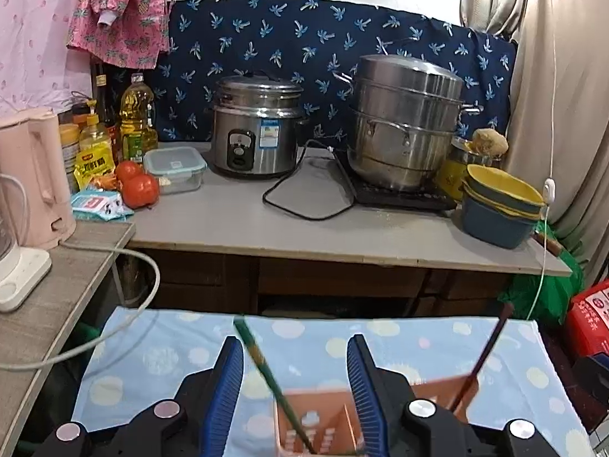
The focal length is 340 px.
Operator: To push the dark red chopstick @ (486, 353) toward the green chopstick @ (271, 384), should I put my hand on the left or right side of the dark red chopstick @ (486, 353), as seen from the camera?
Robot: Right.
Operator: Which way should the steamer pot @ (405, 121) slide to reach the nearer side edge of the photo, right or left?
Robot: Right.
Operator: Which fits the blank to make this false, closer to or farther from: 'the dark red chopstick @ (486, 353) is ___ the camera than the rice cooker'?
Robot: Farther from.
Operator: If a robot sorting these two by position mixed up its rule and ordered them right-to-left instead of left-to-right, which comes first, the dark red chopstick @ (486, 353) or the rice cooker?
Robot: The dark red chopstick.
